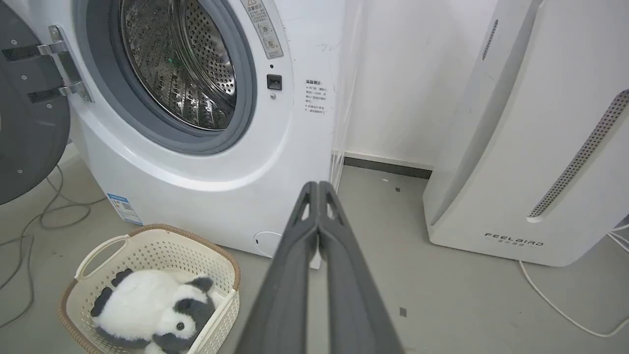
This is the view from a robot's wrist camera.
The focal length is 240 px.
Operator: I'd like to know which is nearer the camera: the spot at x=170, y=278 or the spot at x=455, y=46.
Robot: The spot at x=170, y=278
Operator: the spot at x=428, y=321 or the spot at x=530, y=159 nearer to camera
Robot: The spot at x=530, y=159
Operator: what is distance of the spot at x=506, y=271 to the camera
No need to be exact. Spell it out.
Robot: Sixty-five centimetres
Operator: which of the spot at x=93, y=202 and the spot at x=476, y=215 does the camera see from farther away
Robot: The spot at x=93, y=202
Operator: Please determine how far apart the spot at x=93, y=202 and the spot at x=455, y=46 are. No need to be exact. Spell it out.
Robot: One hundred twenty-six centimetres
